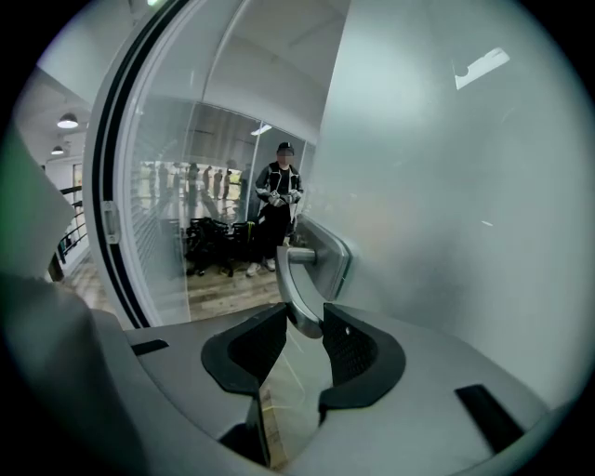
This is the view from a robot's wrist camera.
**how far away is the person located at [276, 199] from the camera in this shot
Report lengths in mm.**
Approximately 1445 mm.

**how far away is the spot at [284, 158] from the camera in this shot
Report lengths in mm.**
Approximately 1410 mm.

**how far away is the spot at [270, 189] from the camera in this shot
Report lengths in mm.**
Approximately 1505 mm.

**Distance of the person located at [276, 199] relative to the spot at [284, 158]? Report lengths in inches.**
About 18.2 in.

